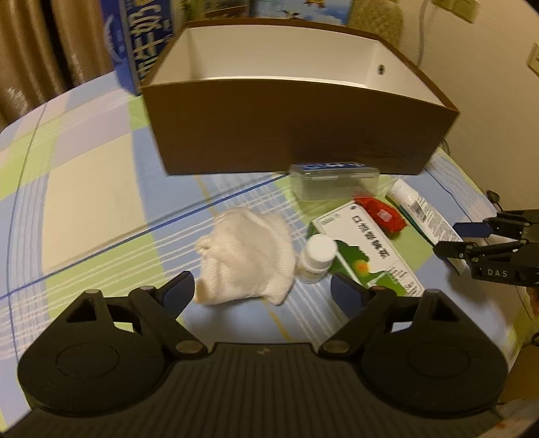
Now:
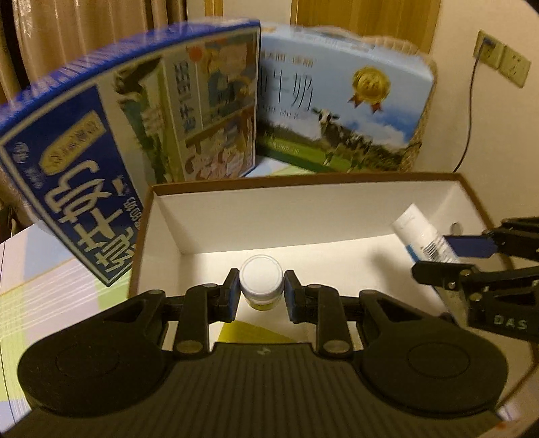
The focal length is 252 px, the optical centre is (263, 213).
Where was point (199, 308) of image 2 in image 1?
on the gripper
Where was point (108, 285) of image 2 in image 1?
[137, 95]
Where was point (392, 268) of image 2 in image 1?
hidden
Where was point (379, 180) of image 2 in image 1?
[314, 27]
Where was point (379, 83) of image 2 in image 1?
out of view
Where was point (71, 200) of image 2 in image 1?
[140, 22]
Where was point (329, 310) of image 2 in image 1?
on the gripper
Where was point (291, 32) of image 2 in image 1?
out of view
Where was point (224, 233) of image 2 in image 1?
[222, 58]
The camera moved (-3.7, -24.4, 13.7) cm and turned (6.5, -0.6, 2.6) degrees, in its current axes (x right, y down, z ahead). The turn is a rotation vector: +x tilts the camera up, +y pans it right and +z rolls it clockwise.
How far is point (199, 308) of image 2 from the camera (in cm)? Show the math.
Same point in image 1: it moves with the camera, so can't triangulate
Depth ≈ 8.2 cm
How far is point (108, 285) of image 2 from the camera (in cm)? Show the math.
Same point in image 1: (137, 95)
Lens distortion: too large to triangulate
Depth ≈ 25.4 cm
